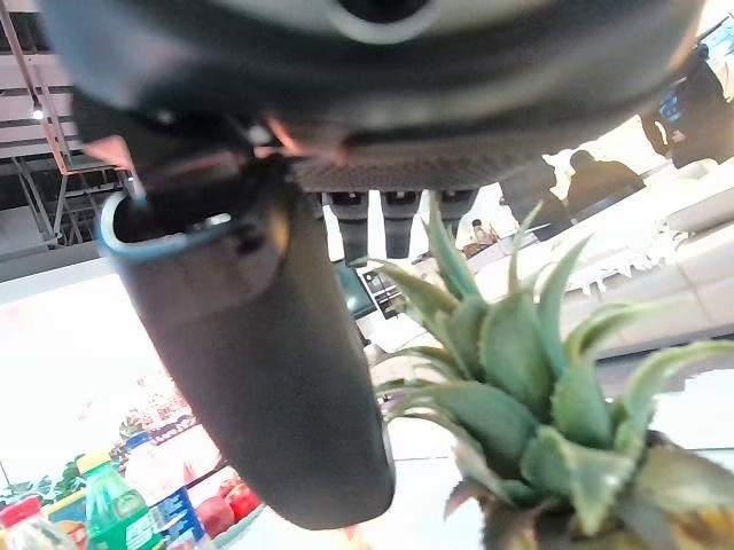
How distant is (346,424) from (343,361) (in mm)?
16

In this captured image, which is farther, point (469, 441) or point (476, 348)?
point (476, 348)

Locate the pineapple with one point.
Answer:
[539,424]

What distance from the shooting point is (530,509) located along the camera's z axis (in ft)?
0.22

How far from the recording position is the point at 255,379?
67mm

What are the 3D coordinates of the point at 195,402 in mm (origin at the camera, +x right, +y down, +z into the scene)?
(-32, 22, 66)

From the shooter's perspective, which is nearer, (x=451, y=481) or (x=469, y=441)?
(x=469, y=441)

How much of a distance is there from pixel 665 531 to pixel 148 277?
120mm

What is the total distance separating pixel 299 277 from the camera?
6.4cm

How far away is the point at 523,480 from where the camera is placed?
0.218 feet

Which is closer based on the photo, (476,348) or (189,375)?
(189,375)

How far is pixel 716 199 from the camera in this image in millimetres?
867

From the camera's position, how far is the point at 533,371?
10.4 cm

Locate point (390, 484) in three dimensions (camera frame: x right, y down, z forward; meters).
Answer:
(0.007, 0.054, 0.095)

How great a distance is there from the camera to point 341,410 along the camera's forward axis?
7.7 centimetres

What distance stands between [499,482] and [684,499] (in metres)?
0.05

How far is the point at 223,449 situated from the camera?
0.07 metres

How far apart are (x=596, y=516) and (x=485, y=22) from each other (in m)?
0.08
